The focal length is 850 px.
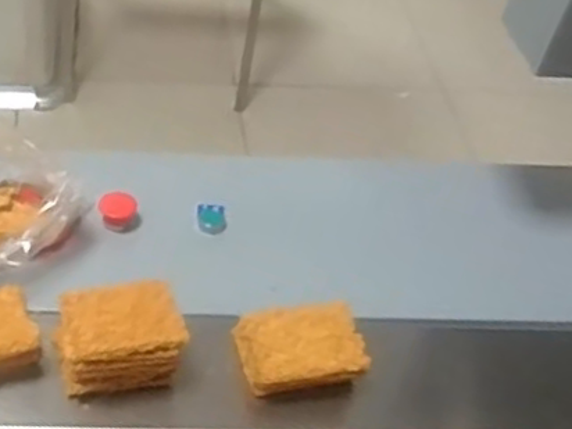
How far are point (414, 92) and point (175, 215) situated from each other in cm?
176.0

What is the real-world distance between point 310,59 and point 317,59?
0.022m

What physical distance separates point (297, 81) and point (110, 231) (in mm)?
1772

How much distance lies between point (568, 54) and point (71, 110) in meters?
1.720

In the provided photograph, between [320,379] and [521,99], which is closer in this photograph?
[320,379]

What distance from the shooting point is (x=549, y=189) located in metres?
1.083

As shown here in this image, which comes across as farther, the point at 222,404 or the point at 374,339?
the point at 374,339

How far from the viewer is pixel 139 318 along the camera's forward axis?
2.145 feet

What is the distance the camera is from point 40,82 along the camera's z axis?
222.3 cm

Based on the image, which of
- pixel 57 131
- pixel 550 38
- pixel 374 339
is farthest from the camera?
pixel 57 131

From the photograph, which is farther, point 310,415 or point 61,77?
point 61,77

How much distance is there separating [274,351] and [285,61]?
2.086m

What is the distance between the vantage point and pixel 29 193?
2.770 feet

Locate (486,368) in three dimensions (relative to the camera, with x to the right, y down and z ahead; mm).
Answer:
(246, 193, 1111)

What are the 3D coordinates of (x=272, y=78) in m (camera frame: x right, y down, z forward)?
(-0.044, -0.402, 2.579)

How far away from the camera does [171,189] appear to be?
3.072 ft

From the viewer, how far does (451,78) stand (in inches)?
104.94

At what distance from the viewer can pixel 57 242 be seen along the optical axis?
868 millimetres

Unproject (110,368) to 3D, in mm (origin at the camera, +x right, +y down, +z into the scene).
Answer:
(-135, 120, 647)

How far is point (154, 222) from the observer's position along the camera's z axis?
90.5 cm

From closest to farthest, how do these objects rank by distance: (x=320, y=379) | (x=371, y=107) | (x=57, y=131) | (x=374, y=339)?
1. (x=320, y=379)
2. (x=374, y=339)
3. (x=57, y=131)
4. (x=371, y=107)

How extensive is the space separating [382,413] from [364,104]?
153.9 cm

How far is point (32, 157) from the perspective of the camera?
0.822 meters
